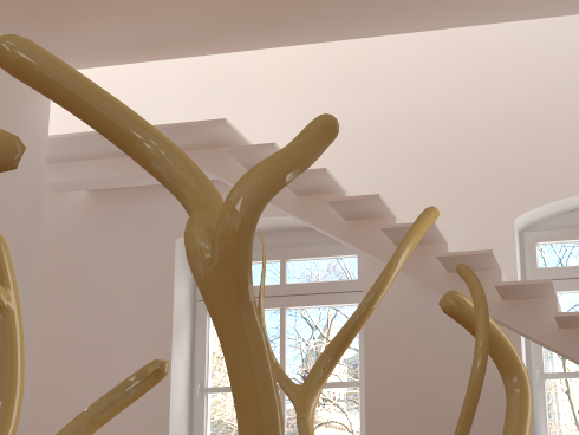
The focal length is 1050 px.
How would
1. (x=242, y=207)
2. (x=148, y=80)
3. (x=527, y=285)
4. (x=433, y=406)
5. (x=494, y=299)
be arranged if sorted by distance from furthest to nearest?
(x=148, y=80) → (x=433, y=406) → (x=494, y=299) → (x=527, y=285) → (x=242, y=207)

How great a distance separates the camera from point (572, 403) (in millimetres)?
8189

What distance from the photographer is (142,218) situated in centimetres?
733

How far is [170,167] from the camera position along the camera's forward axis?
385 mm

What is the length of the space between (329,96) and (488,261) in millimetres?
2024

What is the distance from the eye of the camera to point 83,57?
6.14 metres

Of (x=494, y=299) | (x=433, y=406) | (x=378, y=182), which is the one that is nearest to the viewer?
(x=494, y=299)

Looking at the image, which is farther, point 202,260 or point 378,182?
point 378,182

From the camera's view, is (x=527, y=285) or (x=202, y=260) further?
(x=527, y=285)

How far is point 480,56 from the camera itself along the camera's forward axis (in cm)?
690

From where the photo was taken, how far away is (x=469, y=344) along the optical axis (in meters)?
6.45

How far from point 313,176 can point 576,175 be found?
1780 mm

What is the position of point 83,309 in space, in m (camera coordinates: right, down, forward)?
(-1.40, 0.62, 7.29)

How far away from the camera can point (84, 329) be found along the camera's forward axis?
7.25m

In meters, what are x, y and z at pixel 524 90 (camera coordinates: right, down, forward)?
(1.53, -0.83, 6.75)

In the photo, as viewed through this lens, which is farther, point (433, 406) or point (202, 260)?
point (433, 406)

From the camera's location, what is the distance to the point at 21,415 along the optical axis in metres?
5.80

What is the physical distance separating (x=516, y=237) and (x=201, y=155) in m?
2.08

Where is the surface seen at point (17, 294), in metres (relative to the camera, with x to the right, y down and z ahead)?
(-0.11, 0.03, 0.45)

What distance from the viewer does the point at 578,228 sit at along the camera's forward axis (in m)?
6.75

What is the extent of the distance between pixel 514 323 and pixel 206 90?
2.90m

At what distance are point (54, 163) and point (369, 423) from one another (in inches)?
102

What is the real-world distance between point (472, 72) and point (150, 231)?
2.44 meters
